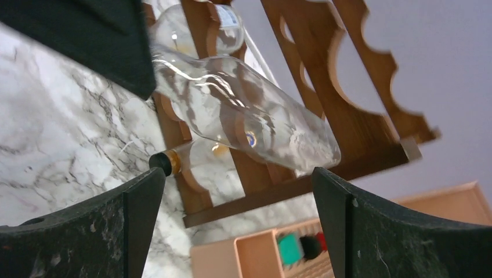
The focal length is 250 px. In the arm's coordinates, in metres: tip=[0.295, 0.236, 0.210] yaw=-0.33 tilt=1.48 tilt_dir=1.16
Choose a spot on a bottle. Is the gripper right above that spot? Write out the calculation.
Bottle: pixel (239, 112)
Spot straight below the gripper: (120, 230)
Offset right in the image ≈ -0.004 m
Offset up in the image ≈ 0.041 m
Image right, in the arm's axes = (cos(yaw), sin(yaw)) = (cos(-0.33), sin(-0.33)) = (0.946, -0.324)
Image up, in the arm's axes = (-sin(yaw), cos(yaw)) = (0.324, 0.946)
Move = offset right × image right + offset up × image up = -0.004 × (0.946, -0.324) + 0.041 × (0.324, 0.946) = (0.010, 0.040) m
Goal = tip + move = (0.295, 0.236) + (0.010, 0.040) = (0.305, 0.276) m
Length of the move = √(0.010² + 0.040²) = 0.041 m
Lined up (within 0.02 m)? 0.041 ≥ 0.02, so no
